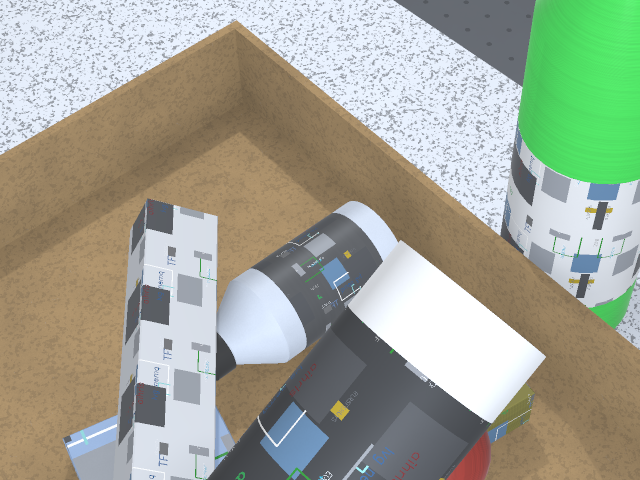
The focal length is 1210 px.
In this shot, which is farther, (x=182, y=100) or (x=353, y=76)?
(x=353, y=76)

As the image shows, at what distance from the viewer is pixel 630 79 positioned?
0.583m

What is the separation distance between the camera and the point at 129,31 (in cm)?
95.6

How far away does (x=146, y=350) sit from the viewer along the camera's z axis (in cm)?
65.6

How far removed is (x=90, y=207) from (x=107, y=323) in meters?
0.100

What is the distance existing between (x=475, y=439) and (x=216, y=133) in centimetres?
39.3

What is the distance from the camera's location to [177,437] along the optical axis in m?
0.633

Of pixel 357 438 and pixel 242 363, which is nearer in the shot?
pixel 357 438

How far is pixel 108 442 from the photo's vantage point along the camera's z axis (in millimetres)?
695

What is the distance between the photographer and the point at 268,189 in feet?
2.779

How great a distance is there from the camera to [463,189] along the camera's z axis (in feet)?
2.778

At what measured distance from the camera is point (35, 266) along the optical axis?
0.810 meters

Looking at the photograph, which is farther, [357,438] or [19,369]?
[19,369]

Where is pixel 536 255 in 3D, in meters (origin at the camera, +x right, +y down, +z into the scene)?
(0.127, 0.009, 0.710)

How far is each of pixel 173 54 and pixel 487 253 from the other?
1.090 ft

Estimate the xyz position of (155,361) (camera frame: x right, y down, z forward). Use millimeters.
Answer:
(-89, 66, 655)

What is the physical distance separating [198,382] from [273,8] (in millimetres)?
407

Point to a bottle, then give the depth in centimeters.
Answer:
(299, 289), 72.3 centimeters
